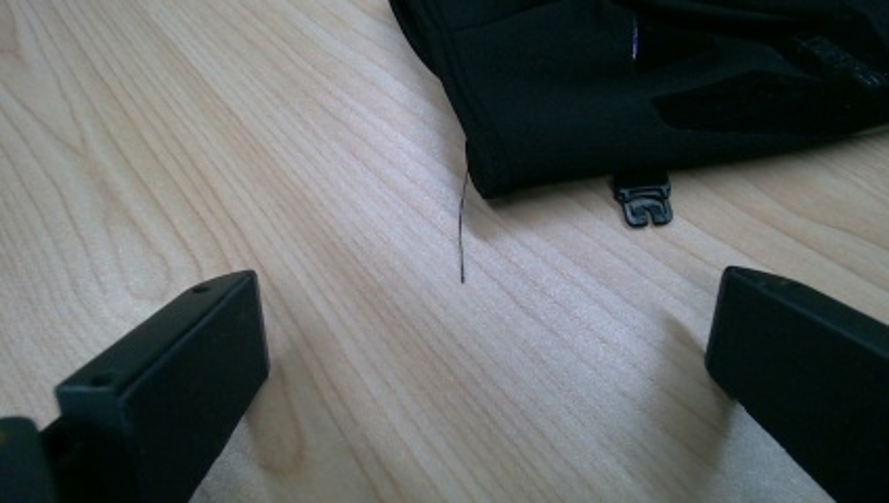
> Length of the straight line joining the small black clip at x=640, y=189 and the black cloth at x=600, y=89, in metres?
Close to 0.029 metres.
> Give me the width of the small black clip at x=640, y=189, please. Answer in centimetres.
Looks like 1.2 centimetres.
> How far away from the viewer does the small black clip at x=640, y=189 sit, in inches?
I'd say 4.5 inches.
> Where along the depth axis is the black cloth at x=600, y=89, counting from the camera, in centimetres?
11.9 centimetres.
